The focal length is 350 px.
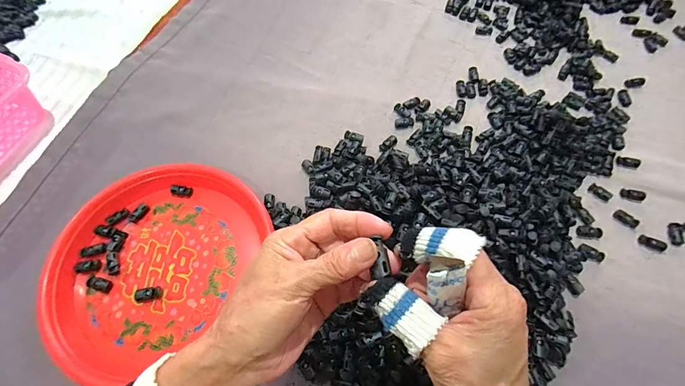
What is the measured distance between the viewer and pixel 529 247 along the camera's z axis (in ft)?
1.303

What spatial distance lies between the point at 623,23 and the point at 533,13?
15.9 cm

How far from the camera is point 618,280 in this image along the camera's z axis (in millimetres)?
419

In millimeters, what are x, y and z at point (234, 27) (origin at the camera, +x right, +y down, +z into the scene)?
(-185, -281, 599)

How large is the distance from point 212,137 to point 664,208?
62.2 centimetres

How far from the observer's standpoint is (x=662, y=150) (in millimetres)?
499

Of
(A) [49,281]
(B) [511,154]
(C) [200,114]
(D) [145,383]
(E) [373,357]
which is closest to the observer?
(D) [145,383]

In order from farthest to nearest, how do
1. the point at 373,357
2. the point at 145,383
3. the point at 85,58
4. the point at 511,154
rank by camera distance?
the point at 85,58 > the point at 511,154 > the point at 373,357 > the point at 145,383

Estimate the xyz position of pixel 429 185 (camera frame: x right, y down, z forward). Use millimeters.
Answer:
(111, -10, 447)

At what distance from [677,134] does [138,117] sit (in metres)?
0.789

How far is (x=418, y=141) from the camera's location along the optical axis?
0.501m

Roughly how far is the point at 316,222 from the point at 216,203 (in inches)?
10.84

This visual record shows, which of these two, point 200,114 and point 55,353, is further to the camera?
point 200,114

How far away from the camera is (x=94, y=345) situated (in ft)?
1.274

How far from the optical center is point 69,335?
0.383 meters

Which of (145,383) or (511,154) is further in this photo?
(511,154)

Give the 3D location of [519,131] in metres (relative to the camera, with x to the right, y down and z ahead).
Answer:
(0.248, -0.087, 0.494)

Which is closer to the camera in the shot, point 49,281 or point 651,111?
point 49,281

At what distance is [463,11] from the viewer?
0.629 m

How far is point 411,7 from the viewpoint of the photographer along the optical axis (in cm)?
63.7

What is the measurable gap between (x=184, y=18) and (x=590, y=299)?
2.418ft

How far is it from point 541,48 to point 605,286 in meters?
0.388

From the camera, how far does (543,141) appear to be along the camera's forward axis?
1.571 ft
